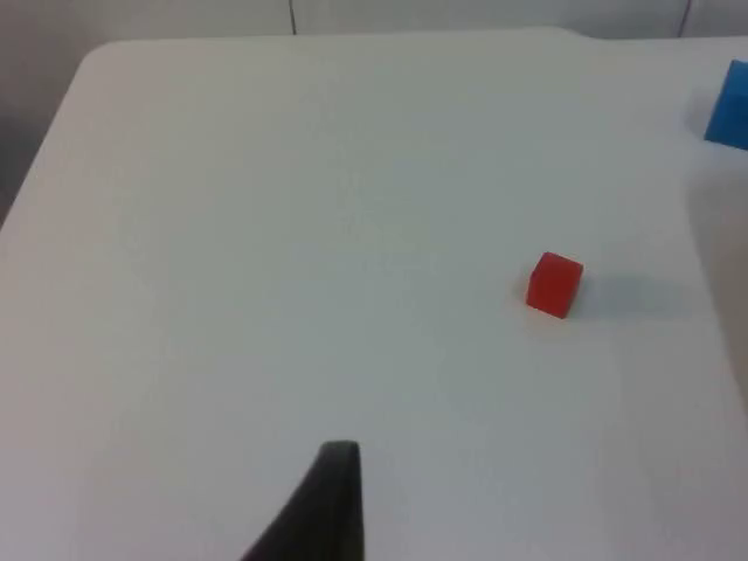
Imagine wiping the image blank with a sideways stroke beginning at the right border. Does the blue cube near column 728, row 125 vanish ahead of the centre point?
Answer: yes
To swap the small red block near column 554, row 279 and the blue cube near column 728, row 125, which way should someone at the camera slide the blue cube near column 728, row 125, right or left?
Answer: left
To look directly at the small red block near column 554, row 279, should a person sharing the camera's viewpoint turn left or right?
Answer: right
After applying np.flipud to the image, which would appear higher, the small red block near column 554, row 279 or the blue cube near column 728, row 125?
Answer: the small red block
